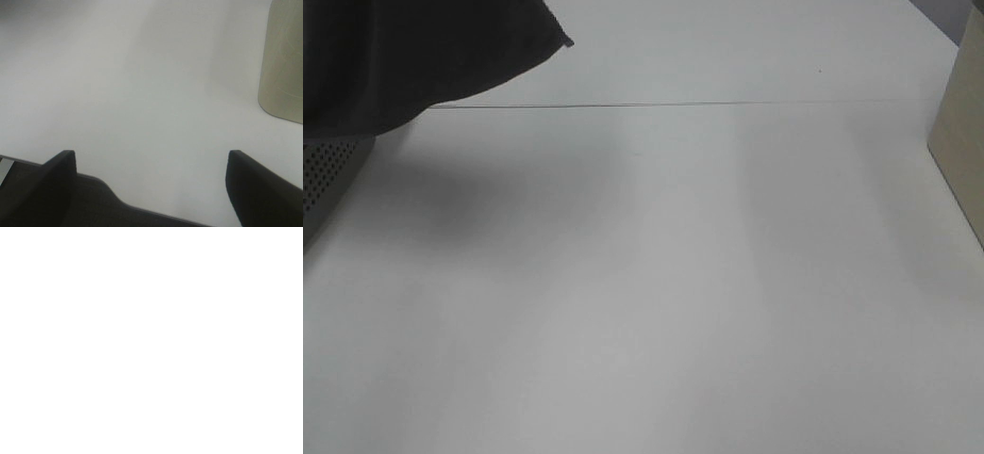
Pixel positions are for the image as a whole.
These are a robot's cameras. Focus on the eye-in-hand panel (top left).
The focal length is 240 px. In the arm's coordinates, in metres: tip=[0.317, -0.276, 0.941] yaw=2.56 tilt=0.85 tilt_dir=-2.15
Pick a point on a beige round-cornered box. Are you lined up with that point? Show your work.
Beige round-cornered box: pixel (284, 61)
Spot straight below the gripper: (149, 206)
Error right in the image ≈ 0.174 m
Error up in the image ≈ 0.162 m
Image right, in the arm's axes = (cos(yaw), sin(yaw)) = (cos(2.56), sin(2.56)) = (-0.836, 0.549)
Image up, in the arm's axes = (-sin(yaw), cos(yaw)) = (-0.549, -0.836)
Move = error right × image right + error up × image up = 0.174 × (-0.836, 0.549) + 0.162 × (-0.549, -0.836) = (-0.234, -0.040) m
Goal = tip + move = (0.317, -0.276) + (-0.234, -0.040) = (0.083, -0.316) m
Length of the move = √((-0.234)² + (-0.040)²) = 0.237 m
Lined up (within 0.02 m)? 0.237 ≥ 0.02, so no
